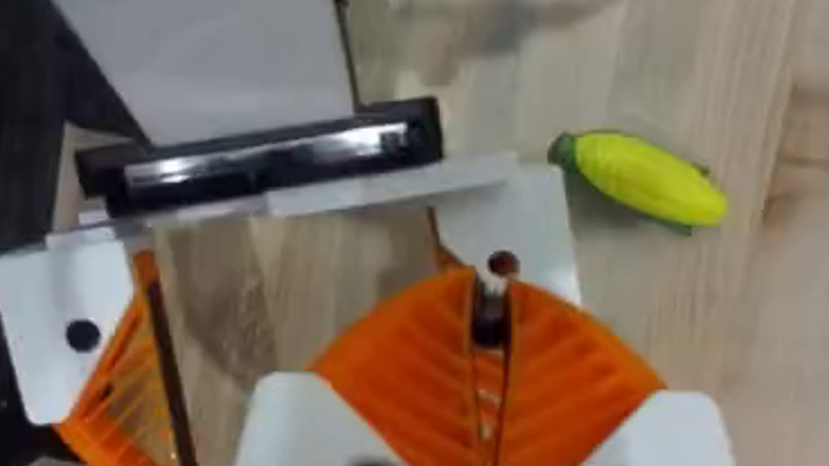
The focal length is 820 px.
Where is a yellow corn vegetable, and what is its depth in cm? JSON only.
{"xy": [661, 185], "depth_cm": 40.0}
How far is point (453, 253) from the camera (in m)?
0.254
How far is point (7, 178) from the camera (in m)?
1.263
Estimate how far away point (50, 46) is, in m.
1.234
